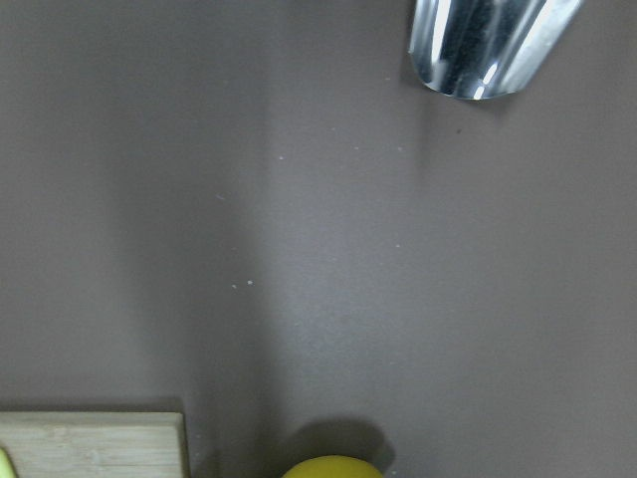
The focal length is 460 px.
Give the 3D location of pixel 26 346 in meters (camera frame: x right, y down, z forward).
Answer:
(-0.212, 0.078, 0.331)

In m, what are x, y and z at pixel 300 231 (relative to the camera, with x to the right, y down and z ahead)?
(-0.013, -0.004, 0.307)

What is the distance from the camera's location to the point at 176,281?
0.32 m

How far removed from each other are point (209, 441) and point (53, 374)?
0.410 feet

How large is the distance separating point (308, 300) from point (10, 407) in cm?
24.0

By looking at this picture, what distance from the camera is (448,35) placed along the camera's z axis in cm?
25.9

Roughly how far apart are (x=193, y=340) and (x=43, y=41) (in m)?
0.21

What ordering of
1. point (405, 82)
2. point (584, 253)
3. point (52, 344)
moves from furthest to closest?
point (52, 344) → point (584, 253) → point (405, 82)

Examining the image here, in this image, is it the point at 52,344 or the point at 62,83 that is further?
the point at 52,344

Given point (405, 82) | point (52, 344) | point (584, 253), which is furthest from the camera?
point (52, 344)

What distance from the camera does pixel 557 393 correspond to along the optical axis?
1.112 feet

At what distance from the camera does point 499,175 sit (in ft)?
0.97

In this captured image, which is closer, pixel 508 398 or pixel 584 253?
pixel 584 253

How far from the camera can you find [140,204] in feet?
1.00

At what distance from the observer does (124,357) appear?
33.3 cm

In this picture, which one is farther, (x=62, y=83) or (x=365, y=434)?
(x=365, y=434)

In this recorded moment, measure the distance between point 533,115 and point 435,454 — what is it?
10.09 inches

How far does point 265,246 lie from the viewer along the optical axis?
0.31 metres

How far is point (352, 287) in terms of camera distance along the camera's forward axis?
317mm

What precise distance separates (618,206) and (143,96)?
1.028 feet

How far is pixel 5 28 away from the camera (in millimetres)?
276

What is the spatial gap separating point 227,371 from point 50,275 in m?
0.14

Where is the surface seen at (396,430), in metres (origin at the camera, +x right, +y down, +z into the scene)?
(0.058, 0.146, 0.348)
